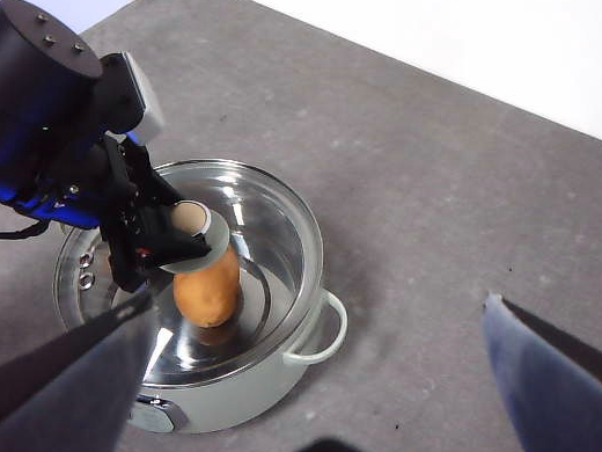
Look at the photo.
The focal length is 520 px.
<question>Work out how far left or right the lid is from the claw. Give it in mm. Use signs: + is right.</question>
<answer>-45</answer>
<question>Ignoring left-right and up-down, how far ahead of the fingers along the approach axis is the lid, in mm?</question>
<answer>381</answer>
